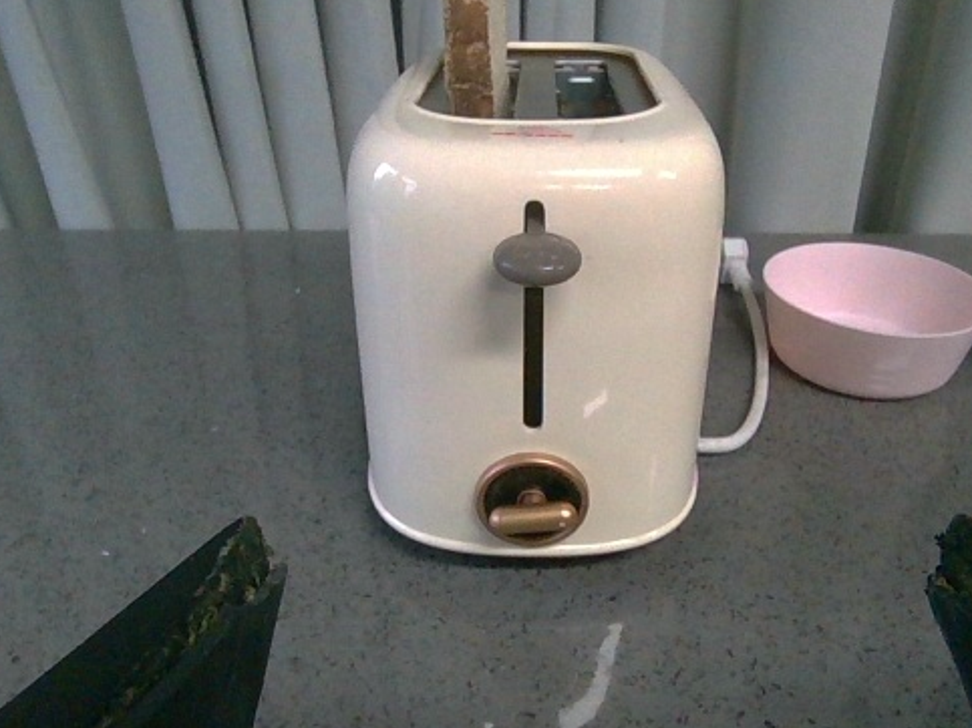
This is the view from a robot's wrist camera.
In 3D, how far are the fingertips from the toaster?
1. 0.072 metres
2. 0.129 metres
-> 2
